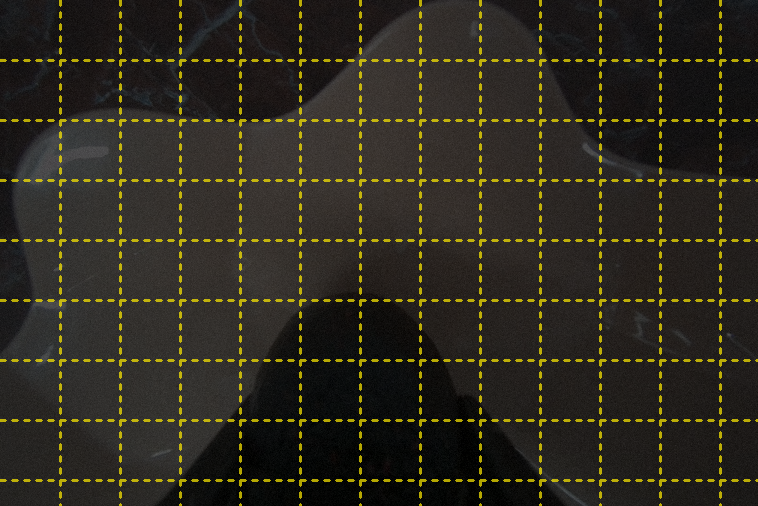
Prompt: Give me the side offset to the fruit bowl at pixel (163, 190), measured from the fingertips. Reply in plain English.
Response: From here, 51mm to the left.

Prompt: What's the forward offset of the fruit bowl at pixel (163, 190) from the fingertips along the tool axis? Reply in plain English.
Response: It's 20mm.

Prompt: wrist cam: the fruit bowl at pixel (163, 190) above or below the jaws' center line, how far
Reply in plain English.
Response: Jog 58mm up.

